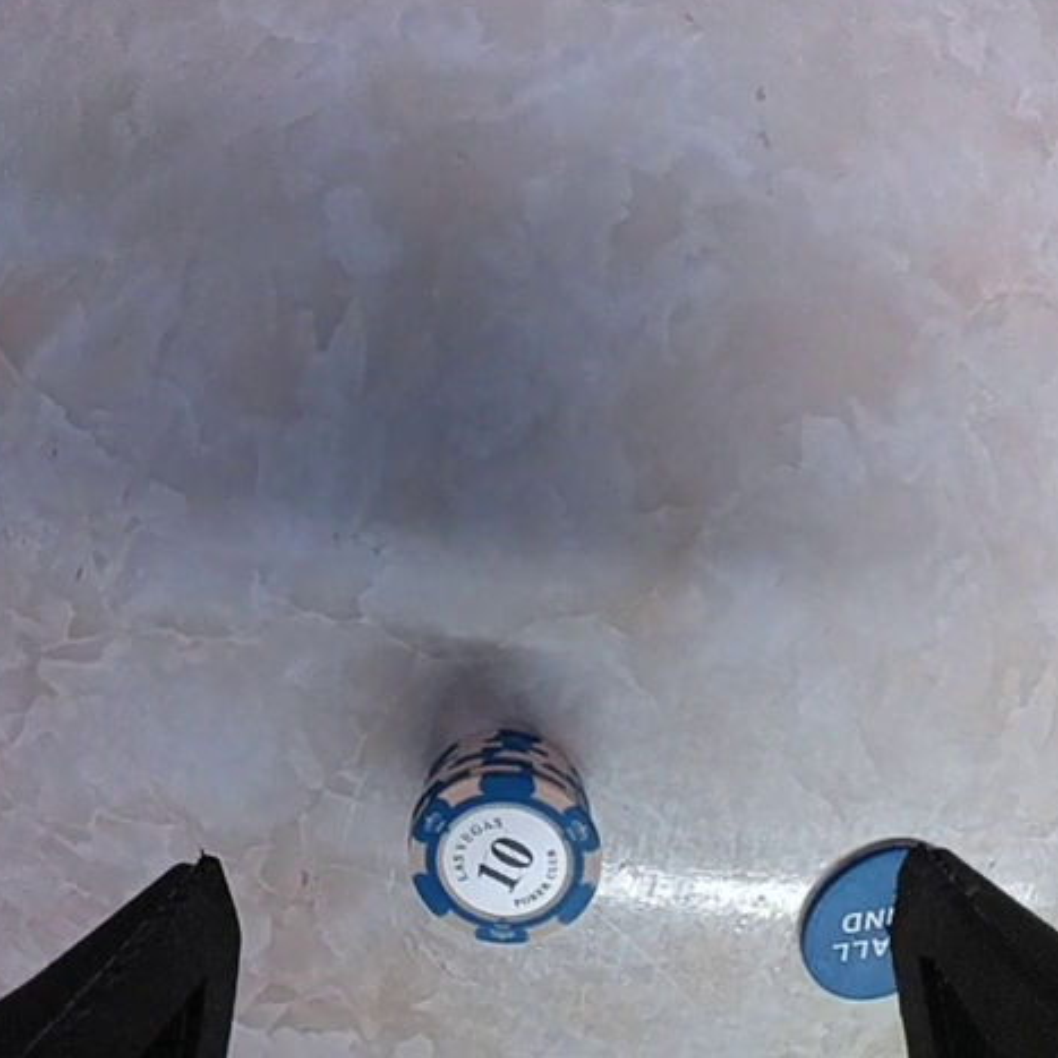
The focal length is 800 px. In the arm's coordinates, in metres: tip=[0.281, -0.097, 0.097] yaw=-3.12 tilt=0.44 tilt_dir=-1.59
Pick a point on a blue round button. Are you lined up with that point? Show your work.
Blue round button: pixel (852, 905)
Spot straight below the gripper: (552, 748)
Error right in the image ≈ 0.078 m
Error up in the image ≈ -0.055 m
Image right, in the arm's axes = (cos(yaw), sin(yaw)) = (cos(-3.12), sin(-3.12)) = (-1.000, -0.022)
Image up, in the arm's axes = (-sin(yaw), cos(yaw)) = (0.022, -1.000)
Move = error right × image right + error up × image up = 0.078 × (-1.000, -0.022) + (-0.055) × (0.022, -1.000) = (-0.079, 0.053) m
Target = tip + move = (0.281, -0.097) + (-0.079, 0.053) = (0.202, -0.044) m
Distance to move = √((-0.079)² + 0.053²) = 0.095 m
Lined up (within 0.02 m)? 0.095 ≥ 0.02, so no
